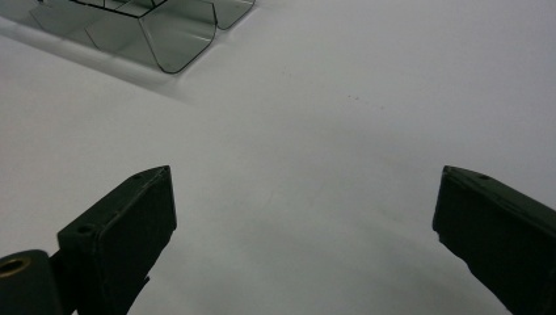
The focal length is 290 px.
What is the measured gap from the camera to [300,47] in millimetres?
202

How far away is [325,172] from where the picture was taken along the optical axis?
0.139 meters

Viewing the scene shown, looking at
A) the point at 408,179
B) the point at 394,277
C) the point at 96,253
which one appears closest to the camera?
the point at 96,253

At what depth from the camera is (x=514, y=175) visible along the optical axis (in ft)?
0.433

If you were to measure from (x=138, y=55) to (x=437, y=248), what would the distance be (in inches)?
7.69

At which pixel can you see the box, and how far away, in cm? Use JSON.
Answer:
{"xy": [171, 40], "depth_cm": 17.5}

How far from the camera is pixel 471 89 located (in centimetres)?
16.7

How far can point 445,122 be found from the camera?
6.04 inches

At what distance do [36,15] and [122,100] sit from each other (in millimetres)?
105

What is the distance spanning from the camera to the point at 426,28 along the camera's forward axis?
0.684ft

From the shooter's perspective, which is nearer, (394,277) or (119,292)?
(119,292)

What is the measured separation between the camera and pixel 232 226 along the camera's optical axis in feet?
0.409

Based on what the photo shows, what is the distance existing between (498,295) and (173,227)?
88mm

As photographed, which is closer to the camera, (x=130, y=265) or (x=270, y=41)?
(x=130, y=265)

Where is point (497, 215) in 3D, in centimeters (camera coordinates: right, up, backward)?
(5.0, -1.3, -6.5)

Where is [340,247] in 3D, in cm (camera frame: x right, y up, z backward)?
(2.6, -3.7, -11.7)

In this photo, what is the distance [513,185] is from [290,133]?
0.107m

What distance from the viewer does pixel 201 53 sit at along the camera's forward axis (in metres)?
0.204
